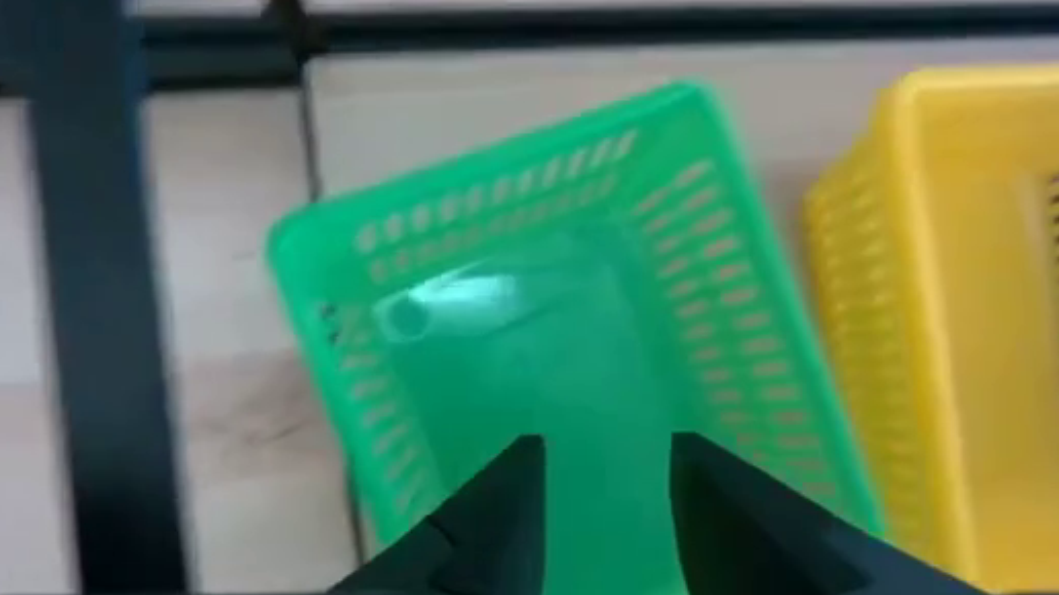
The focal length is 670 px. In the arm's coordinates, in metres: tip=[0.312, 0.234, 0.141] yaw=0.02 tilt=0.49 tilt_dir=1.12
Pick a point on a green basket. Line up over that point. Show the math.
Green basket: pixel (542, 290)
Spot straight below the gripper: (485, 431)
Error right in the picture ~ 0.013 m
Error up in the picture ~ 0.048 m
Picture right, in the arm's axes = (cos(yaw), sin(yaw)) = (cos(0.02), sin(0.02)) = (1.000, 0.020)
Picture up, in the arm's axes = (-sin(yaw), cos(yaw)) = (-0.020, 1.000)
Move = error right * picture right + error up * picture up = 0.013 * (1.000, 0.020) + 0.048 * (-0.020, 1.000) = (0.012, 0.048) m
Target = tip + move = (0.312, 0.234) + (0.012, 0.048) = (0.324, 0.282) m
Distance to move = sqrt(0.012**2 + 0.048**2) = 0.049 m
Lined up before moving (within 0.02 m)? 0.049 >= 0.02, so no
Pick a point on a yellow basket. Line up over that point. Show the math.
Yellow basket: pixel (1002, 210)
Spot straight below the gripper: (485, 431)
Error right in the picture ~ 0.183 m
Error up in the picture ~ 0.080 m
Picture right, in the arm's axes = (cos(yaw), sin(yaw)) = (cos(0.02), sin(0.02)) = (1.000, 0.020)
Picture up, in the arm's axes = (-sin(yaw), cos(yaw)) = (-0.020, 1.000)
Move = error right * picture right + error up * picture up = 0.183 * (1.000, 0.020) + 0.080 * (-0.020, 1.000) = (0.181, 0.084) m
Target = tip + move = (0.312, 0.234) + (0.181, 0.084) = (0.493, 0.318) m
Distance to move = sqrt(0.181**2 + 0.084**2) = 0.200 m
Lined up before moving (within 0.02 m)? 0.200 >= 0.02, so no
